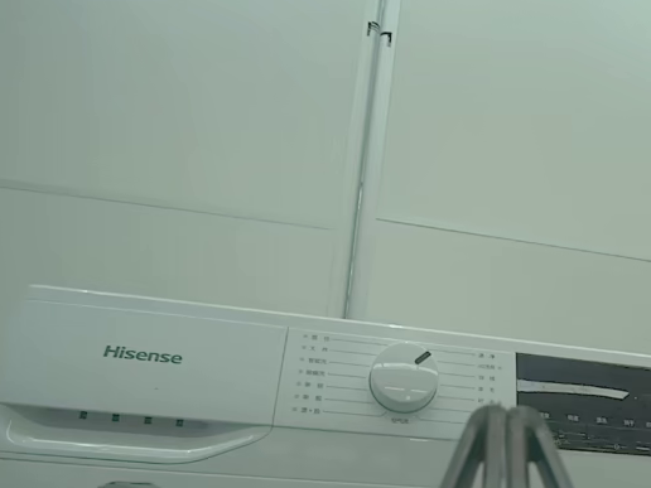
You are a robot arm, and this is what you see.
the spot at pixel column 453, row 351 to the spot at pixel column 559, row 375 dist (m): 0.077
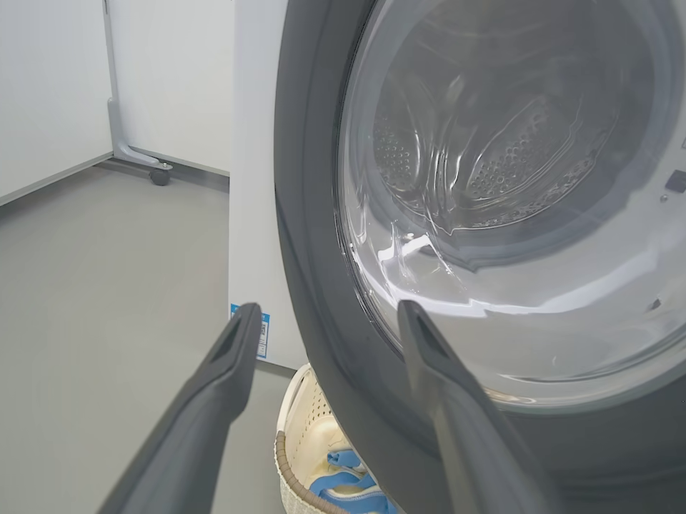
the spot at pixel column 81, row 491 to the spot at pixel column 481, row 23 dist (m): 0.646
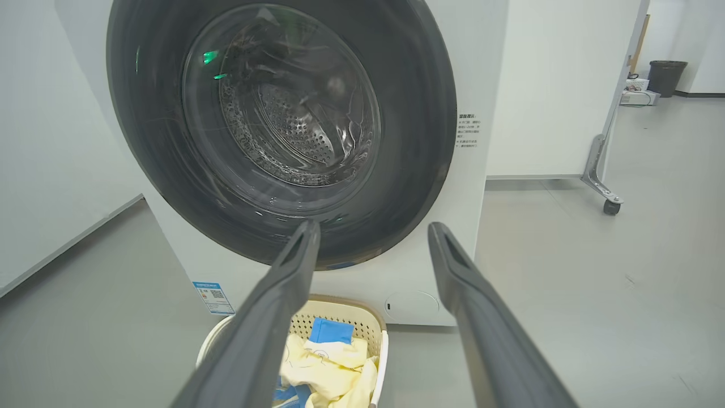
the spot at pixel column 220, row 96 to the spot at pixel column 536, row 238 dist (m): 0.835
